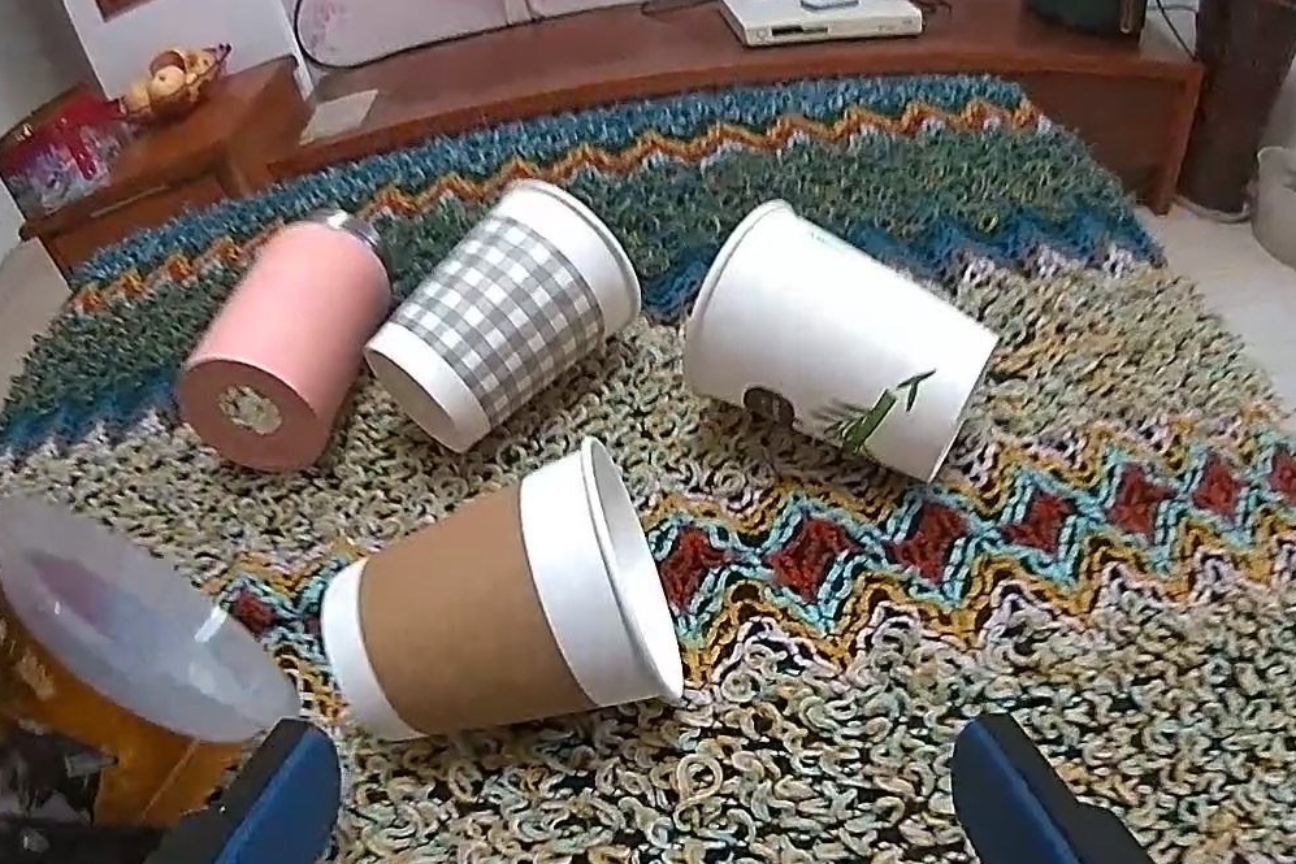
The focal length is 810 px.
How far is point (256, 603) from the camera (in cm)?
26.4
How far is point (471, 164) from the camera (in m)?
0.439
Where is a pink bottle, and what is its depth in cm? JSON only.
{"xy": [285, 351], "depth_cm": 26.8}
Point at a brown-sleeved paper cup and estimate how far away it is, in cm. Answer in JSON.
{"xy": [495, 608], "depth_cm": 18.6}
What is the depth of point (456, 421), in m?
0.263
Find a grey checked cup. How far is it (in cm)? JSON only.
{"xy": [506, 309], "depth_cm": 26.2}
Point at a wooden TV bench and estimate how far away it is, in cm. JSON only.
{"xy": [637, 63], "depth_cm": 118.5}
